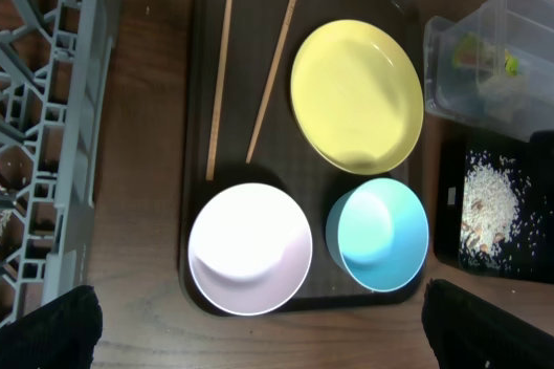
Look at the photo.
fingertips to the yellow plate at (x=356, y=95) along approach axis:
349 millimeters
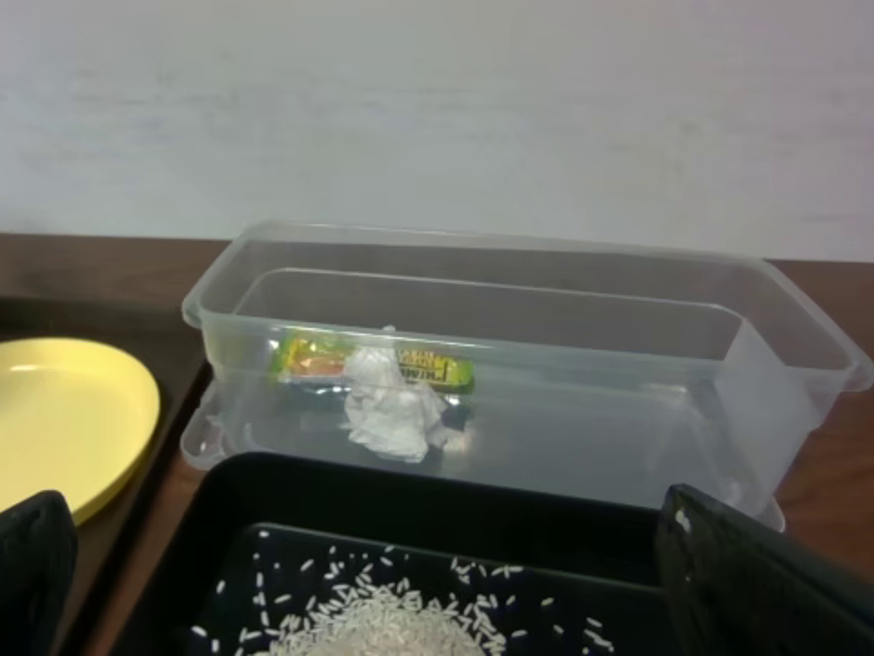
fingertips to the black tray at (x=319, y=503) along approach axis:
153 millimeters
